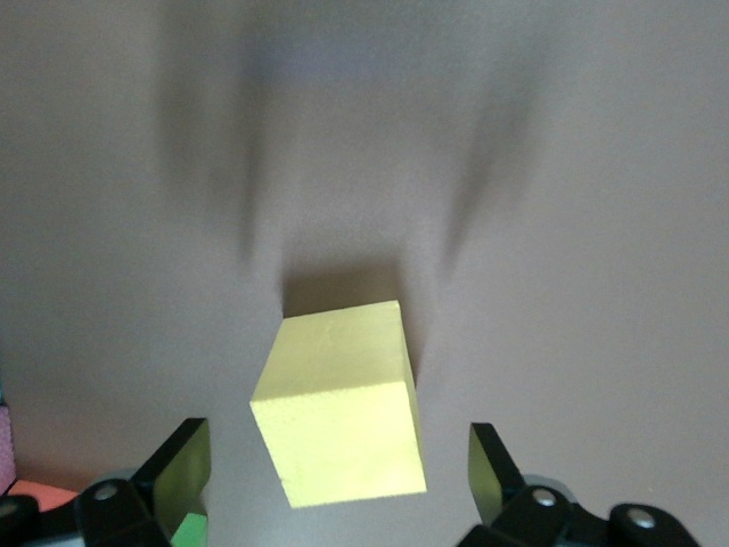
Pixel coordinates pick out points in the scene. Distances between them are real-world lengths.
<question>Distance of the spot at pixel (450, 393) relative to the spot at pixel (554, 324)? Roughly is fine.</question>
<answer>Somewhere around 7 centimetres.</answer>
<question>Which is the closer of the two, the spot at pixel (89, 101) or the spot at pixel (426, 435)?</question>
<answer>Pretty sure it's the spot at pixel (89, 101).</answer>
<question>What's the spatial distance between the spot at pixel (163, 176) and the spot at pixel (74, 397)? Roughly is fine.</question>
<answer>~14 centimetres</answer>
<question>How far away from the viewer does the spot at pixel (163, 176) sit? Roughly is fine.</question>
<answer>I'd estimate 19 centimetres.</answer>
